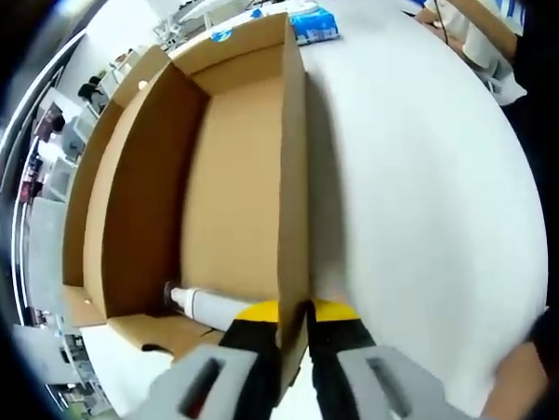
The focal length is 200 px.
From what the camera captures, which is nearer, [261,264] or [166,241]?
[261,264]

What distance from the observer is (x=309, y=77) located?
0.20 meters

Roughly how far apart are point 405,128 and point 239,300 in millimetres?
221

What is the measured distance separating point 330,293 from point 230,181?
14.1 cm

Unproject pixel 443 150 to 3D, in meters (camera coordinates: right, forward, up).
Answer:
(0.161, 0.138, 0.061)

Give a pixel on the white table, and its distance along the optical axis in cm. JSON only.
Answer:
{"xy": [419, 175], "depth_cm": 14.1}

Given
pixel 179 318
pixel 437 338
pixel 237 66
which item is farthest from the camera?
pixel 237 66

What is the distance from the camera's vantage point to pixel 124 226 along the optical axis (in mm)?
147

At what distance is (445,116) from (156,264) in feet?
1.18

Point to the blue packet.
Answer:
(313, 24)

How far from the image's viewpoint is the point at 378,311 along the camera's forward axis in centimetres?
12.7

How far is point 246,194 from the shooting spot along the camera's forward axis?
18.4 cm

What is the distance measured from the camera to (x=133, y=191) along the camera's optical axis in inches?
6.27

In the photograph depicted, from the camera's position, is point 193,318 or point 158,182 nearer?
point 193,318

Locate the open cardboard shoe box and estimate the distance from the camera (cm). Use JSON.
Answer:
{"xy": [232, 175], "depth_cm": 19.4}

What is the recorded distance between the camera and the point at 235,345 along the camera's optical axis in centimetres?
6.1

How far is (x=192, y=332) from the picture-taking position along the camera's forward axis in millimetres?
121

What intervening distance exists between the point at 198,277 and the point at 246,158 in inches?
5.14

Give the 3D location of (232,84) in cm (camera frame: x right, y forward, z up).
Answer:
(-6.5, 22.1, 17.0)

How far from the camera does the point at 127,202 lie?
0.498ft
